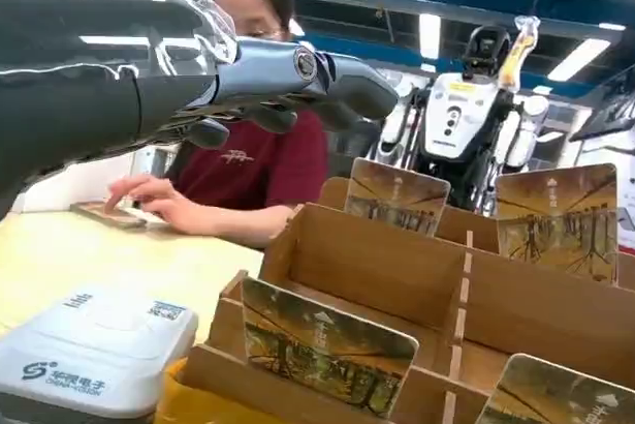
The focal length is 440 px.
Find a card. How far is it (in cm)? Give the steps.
Position in the image: (314, 344)
Opposite edges: (243, 317), (403, 379)
Size in pixels = √((403 - 243)² + (379 - 317)²) = 172 px
Physical size ≈ 5.2 cm
Depth = focal length · physical size / size in pixels = 440 · 5.2 / 172 = 13.3 cm
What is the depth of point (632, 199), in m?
3.74
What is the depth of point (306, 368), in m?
0.14
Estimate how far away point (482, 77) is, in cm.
180.8
